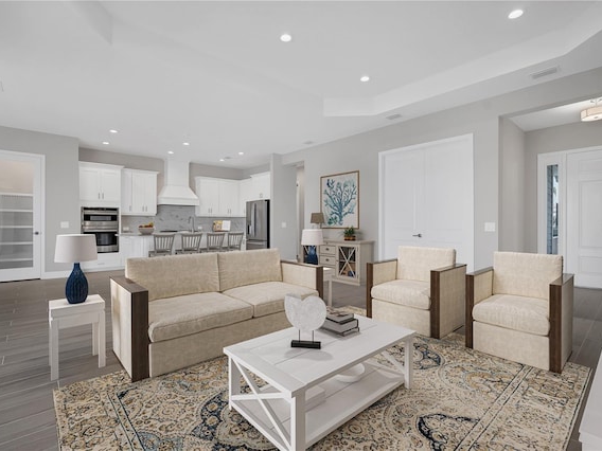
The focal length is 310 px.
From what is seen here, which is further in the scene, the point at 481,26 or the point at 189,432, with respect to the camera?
the point at 481,26

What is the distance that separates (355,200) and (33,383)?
16.4 ft

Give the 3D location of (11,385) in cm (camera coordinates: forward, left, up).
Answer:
(209, 194, -108)

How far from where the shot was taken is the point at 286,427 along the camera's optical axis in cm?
153

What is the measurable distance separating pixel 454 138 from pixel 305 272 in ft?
9.97

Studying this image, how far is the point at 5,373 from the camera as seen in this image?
89.2 inches

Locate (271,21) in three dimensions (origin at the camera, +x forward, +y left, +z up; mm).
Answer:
(2838, 266, 1852)

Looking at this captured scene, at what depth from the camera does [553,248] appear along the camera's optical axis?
5.34m

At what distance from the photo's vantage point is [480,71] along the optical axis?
3649mm

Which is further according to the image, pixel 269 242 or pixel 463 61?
pixel 269 242

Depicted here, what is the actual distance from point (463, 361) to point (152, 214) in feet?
25.1

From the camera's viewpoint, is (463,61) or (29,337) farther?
(463,61)

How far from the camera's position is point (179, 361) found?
226 centimetres

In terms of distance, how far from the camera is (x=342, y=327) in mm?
1890

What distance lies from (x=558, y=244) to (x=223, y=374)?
5813 millimetres

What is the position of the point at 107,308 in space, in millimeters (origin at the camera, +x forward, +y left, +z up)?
(3968, 2457, -1056)

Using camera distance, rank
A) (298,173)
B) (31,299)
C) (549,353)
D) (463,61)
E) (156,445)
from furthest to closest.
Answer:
(298,173), (31,299), (463,61), (549,353), (156,445)

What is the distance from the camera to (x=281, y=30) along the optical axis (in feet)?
9.75

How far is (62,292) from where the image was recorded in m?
4.77

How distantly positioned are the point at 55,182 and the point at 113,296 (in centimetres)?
484

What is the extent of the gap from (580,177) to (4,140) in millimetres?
9705

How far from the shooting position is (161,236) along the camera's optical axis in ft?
18.0

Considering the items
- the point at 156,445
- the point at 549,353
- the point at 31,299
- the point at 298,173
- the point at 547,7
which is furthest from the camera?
the point at 298,173
